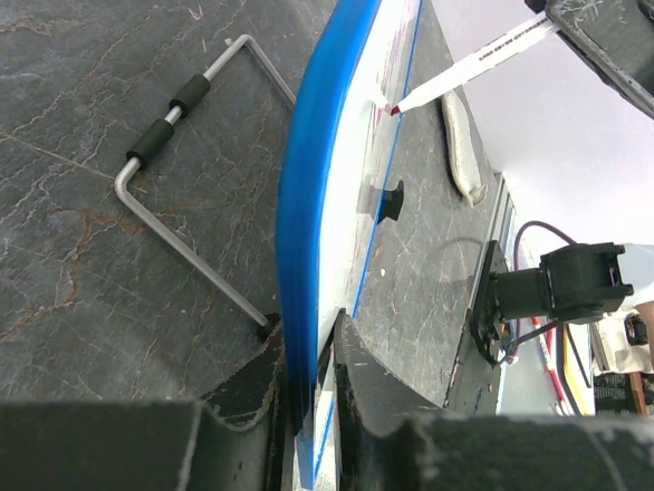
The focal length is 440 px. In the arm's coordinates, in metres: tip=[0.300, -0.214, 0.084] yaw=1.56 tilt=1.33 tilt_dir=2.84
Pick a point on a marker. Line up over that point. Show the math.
Marker: at (530, 32)
Spot straight below the gripper: (180, 349)
Error right in the image ≈ 0.058 m
Error up in the image ≈ 0.125 m
Image right, in the arm's axes = (cos(yaw), sin(yaw)) = (cos(1.56), sin(1.56)) = (0.011, 1.000)
Image up, in the arm's axes = (-sin(yaw), cos(yaw)) = (-1.000, 0.011)
Move = error right × image right + error up × image up = 0.058 × (0.011, 1.000) + 0.125 × (-1.000, 0.011) = (-0.124, 0.059) m
Goal = tip + move = (0.300, -0.214) + (-0.124, 0.059) = (0.176, -0.155) m
Length of the move = √((-0.124)² + 0.059²) = 0.137 m
Lined up before the move (within 0.02 m)? 0.137 ≥ 0.02, so no
